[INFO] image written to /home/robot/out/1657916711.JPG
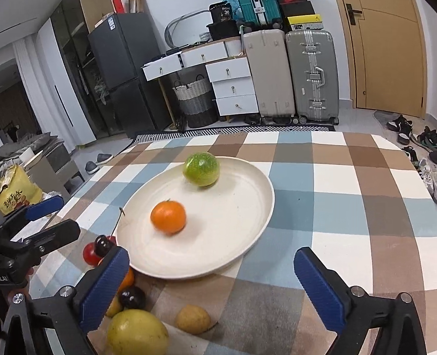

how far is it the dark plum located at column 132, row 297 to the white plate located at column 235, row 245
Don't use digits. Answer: thirteen centimetres
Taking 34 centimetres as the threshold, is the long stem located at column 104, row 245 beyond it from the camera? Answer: no
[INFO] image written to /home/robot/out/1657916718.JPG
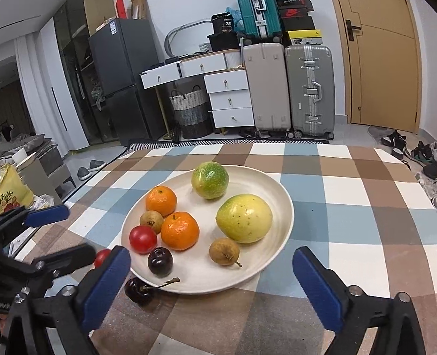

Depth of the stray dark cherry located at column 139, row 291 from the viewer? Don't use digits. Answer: seventeen centimetres
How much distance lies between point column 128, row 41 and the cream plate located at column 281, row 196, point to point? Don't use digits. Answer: two hundred forty-three centimetres
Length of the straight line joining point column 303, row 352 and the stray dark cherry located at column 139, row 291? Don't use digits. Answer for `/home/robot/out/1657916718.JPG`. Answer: seventeen centimetres
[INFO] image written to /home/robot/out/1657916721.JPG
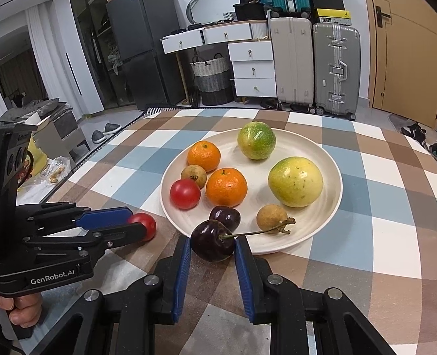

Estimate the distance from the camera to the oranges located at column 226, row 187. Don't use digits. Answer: twenty-one centimetres
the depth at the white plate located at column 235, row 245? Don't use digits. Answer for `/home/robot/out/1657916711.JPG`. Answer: twenty-three centimetres
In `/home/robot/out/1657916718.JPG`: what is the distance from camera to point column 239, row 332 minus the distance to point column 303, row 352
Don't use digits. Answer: three centimetres
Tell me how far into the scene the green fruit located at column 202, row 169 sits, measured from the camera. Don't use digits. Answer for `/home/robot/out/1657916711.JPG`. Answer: thirty centimetres
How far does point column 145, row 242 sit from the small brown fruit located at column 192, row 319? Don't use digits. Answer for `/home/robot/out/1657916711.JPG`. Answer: fifteen centimetres
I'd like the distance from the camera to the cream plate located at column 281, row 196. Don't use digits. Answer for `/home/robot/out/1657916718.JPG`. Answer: twenty-six centimetres
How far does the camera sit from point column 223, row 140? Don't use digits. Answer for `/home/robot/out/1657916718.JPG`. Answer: one hundred ninety-nine centimetres
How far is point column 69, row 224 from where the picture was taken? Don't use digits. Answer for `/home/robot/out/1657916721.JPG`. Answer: fifteen centimetres
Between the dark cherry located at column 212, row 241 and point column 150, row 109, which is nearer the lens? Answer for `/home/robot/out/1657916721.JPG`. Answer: the dark cherry located at column 212, row 241
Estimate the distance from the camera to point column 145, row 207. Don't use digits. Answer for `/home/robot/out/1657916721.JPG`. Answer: twenty-seven centimetres
